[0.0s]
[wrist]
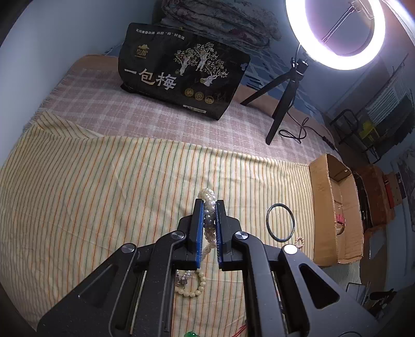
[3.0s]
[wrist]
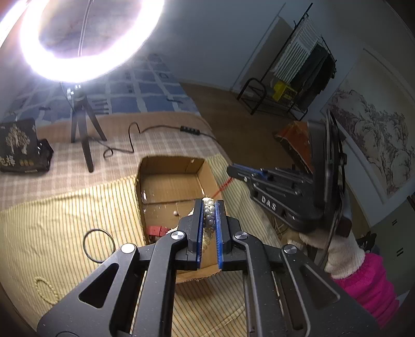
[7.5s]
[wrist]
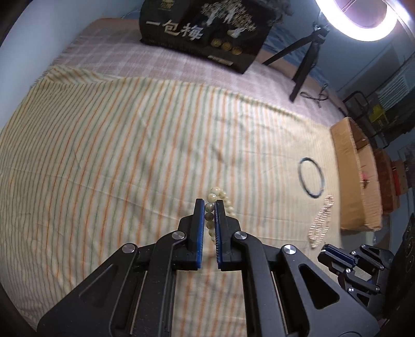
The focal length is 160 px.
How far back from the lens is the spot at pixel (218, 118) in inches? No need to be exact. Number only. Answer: 8
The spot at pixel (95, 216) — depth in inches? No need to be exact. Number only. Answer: 5
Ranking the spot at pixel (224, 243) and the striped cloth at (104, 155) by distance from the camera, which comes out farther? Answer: striped cloth at (104, 155)
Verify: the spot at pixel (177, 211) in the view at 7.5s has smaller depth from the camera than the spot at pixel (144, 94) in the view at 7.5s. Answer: Yes
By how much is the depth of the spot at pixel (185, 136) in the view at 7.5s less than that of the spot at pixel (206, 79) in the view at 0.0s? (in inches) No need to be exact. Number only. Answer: 3
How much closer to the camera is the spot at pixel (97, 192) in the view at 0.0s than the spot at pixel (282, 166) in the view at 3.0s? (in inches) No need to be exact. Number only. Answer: 47
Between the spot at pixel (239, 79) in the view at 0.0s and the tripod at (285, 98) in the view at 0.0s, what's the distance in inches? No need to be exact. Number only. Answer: 5
